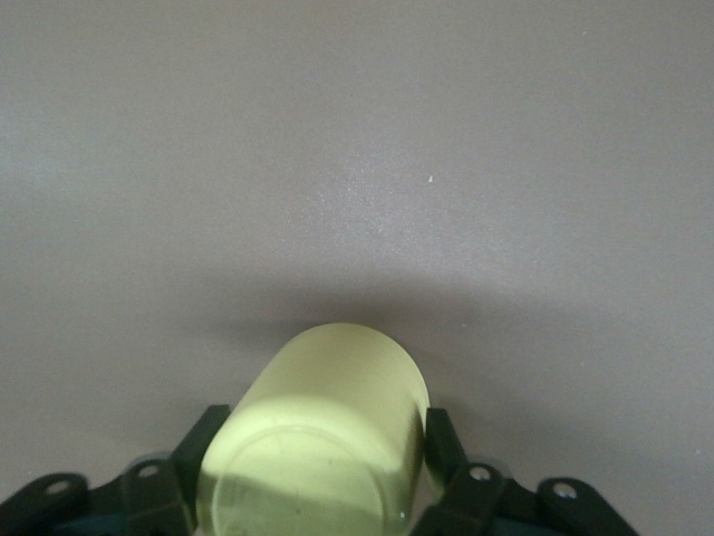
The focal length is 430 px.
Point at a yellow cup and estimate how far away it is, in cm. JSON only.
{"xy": [316, 455], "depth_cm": 11.2}
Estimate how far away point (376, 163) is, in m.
0.188
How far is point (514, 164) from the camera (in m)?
0.183
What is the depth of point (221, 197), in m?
0.194
